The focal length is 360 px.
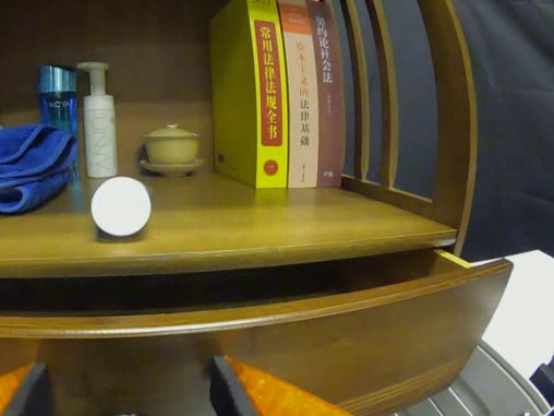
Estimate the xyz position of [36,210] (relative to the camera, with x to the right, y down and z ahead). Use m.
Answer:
(-0.201, 0.000, 0.253)

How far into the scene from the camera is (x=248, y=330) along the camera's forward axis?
14.1 cm

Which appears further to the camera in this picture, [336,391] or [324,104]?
[324,104]

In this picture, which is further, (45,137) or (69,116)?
(69,116)

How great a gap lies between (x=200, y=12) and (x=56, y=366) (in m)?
0.557

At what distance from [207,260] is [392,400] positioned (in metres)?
0.170

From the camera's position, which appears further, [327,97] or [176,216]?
[327,97]

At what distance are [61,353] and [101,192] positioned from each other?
0.392ft

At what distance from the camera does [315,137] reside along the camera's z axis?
0.413 meters

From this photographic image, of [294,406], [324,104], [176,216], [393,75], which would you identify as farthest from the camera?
[324,104]

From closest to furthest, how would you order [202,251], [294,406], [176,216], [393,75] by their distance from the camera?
[294,406], [202,251], [176,216], [393,75]

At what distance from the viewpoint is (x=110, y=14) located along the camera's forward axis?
16.66 inches

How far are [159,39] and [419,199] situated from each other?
42.4 centimetres

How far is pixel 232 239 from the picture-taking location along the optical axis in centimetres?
22.2

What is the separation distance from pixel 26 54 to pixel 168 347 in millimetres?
520

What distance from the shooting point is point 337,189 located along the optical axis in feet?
1.418

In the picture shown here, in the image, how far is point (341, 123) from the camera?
424 mm

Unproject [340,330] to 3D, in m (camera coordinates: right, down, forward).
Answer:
(0.035, 0.064, 0.163)

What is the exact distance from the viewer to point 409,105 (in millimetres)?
1038

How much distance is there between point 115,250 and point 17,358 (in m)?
0.093

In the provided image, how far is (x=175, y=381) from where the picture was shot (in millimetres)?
133

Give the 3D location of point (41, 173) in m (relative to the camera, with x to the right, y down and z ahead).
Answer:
(-0.199, -0.039, 0.260)

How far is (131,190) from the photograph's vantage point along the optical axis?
0.205 m
